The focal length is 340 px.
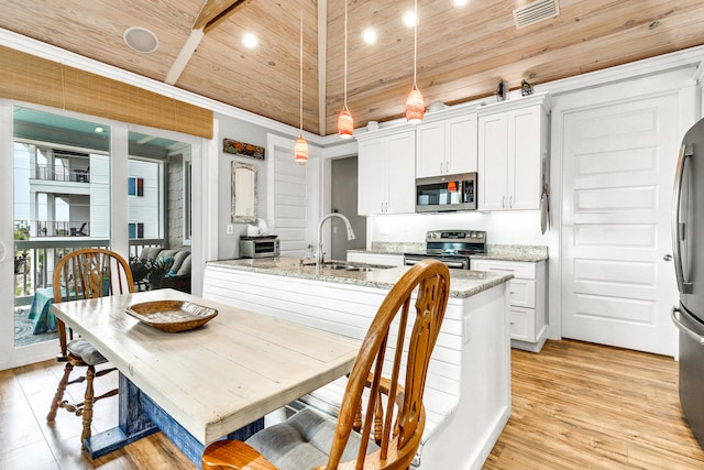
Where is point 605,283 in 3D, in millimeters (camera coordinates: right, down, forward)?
(2529, 483, 3416)

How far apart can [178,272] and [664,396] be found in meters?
4.34

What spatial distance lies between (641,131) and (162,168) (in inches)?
187

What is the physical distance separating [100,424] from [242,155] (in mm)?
2985

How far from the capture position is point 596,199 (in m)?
3.45

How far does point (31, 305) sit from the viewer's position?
290 cm

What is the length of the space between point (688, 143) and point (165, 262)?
4.27 m

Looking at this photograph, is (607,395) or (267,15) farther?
(267,15)

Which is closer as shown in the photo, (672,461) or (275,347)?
(275,347)

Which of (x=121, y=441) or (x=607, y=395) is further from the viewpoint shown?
(x=607, y=395)

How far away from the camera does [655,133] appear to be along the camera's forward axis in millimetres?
3172

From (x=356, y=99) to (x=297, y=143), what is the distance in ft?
6.51

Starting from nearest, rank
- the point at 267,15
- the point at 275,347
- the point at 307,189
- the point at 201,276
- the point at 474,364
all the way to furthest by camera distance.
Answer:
the point at 275,347, the point at 474,364, the point at 267,15, the point at 201,276, the point at 307,189

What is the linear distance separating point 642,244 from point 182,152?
187 inches

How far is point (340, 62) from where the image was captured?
12.6 feet

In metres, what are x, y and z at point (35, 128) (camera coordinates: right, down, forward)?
(-2.65, -0.89, 2.87)

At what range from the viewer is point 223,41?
10.8 feet

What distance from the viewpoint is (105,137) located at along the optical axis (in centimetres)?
319

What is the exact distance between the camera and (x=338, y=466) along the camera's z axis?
74 cm

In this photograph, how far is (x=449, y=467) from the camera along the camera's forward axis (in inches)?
58.9

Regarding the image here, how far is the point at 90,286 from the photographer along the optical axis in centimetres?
225

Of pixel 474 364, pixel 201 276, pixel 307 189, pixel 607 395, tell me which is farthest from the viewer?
pixel 307 189

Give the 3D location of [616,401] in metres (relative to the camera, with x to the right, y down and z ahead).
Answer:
(1.83, 1.15, 2.36)
